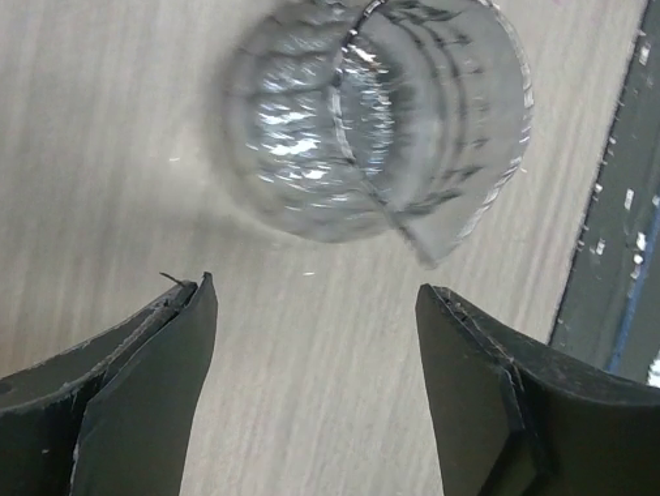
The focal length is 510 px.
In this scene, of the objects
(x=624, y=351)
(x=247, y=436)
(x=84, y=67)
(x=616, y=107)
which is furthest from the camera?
(x=624, y=351)

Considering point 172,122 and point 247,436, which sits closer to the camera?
point 172,122

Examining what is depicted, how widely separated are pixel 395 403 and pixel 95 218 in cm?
18.9

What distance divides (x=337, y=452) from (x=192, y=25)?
230 millimetres

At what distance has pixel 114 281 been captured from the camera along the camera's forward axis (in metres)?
0.226

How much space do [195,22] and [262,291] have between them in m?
0.127

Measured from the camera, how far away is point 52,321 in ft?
0.720

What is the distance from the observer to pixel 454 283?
297 mm

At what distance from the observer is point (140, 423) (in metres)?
0.092

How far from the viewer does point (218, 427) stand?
0.844 feet

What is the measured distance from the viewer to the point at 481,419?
0.095 meters

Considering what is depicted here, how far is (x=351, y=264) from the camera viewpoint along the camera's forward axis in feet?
0.883

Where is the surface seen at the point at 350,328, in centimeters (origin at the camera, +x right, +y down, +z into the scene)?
(1.1, 4.3, 27.6)

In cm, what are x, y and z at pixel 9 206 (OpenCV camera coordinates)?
(-13.0, -1.7, 20.5)

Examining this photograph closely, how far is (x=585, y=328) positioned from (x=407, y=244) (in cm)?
15.5

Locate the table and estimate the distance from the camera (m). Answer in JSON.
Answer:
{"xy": [39, 112], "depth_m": 0.203}

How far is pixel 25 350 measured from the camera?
21.7 centimetres

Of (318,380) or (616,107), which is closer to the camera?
(318,380)
